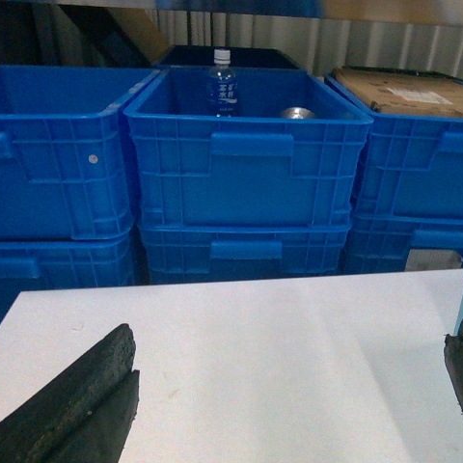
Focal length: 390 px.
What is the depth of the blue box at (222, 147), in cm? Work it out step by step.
Actual size: about 29.3 cm
Endpoints: (136, 147), (362, 147)
Size in the image = 362 - 136 = 226 px
Depth = focal length * actual size / size in the image = 390 * 29.3 / 226 = 50.6 cm
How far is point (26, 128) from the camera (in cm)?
42.4
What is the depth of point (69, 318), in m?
0.46
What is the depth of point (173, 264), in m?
0.59
